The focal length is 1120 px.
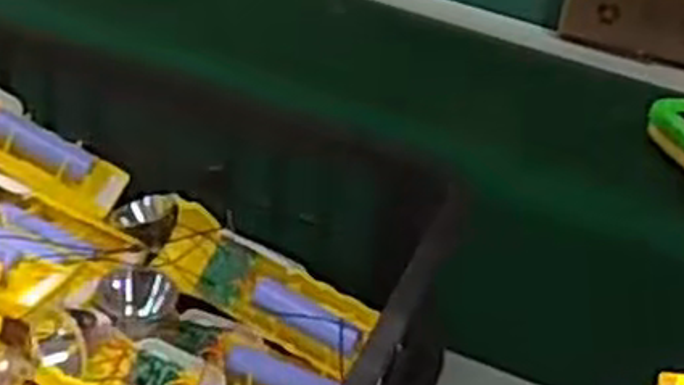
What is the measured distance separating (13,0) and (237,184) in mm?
851

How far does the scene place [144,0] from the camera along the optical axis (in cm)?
137.5

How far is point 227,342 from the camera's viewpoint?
632 mm

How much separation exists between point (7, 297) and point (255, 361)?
0.136 m

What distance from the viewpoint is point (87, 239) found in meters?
0.675

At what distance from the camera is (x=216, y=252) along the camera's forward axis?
2.131 ft

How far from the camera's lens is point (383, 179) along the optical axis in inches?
24.64

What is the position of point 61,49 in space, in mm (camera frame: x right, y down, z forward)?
(-174, -90, 700)

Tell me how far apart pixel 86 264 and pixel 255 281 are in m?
0.095

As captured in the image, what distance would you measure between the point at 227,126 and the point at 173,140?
4.0cm

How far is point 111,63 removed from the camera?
27.32 inches

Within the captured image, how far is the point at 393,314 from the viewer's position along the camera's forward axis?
524mm

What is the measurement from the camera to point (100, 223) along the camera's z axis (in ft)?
2.221

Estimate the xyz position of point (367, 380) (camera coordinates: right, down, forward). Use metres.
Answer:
(0.011, 0.080, 0.482)

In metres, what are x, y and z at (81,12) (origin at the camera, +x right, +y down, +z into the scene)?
(-0.326, -0.226, 1.400)

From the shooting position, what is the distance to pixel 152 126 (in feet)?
2.283

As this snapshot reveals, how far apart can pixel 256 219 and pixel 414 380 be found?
5.85 inches

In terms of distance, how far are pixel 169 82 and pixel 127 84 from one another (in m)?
0.029
